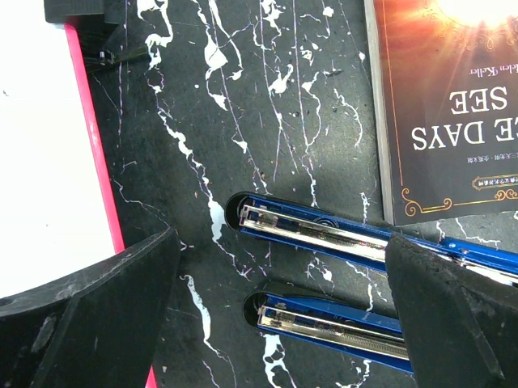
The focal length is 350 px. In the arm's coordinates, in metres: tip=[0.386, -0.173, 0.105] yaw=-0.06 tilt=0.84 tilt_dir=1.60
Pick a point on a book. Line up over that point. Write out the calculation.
Book: pixel (499, 81)
Where the gripper would land: (290, 222)
Offset right in the image ≈ 0.123 m
Offset up in the image ≈ 0.085 m
Image right, in the arm's axes = (cos(yaw), sin(yaw)) = (cos(-0.06), sin(-0.06)) = (0.998, -0.060)
Image up, in the arm's axes = (-sin(yaw), cos(yaw)) = (0.060, 0.998)
Move = offset right * image right + offset up * image up = 0.123 * (0.998, -0.060) + 0.085 * (0.060, 0.998) = (0.128, 0.077) m
Target = tip + move = (0.386, -0.173) + (0.128, 0.077) = (0.514, -0.096) m
Length of the move = sqrt(0.128^2 + 0.077^2) = 0.149 m
Lined up to begin with (within 0.02 m)? 0.149 >= 0.02, so no
